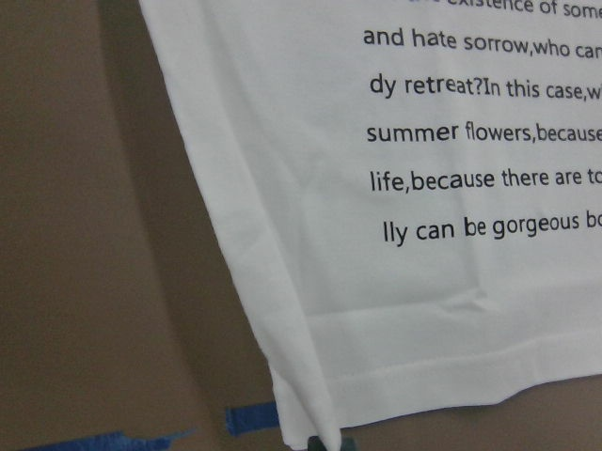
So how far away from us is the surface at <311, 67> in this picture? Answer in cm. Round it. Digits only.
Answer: 19
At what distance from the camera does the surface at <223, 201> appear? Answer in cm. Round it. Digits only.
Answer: 17
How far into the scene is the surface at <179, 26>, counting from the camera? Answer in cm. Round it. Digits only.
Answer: 17
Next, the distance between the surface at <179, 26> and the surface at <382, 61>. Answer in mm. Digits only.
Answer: 89
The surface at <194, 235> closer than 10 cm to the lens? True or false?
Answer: False.
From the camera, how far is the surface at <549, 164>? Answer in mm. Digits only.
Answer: 219
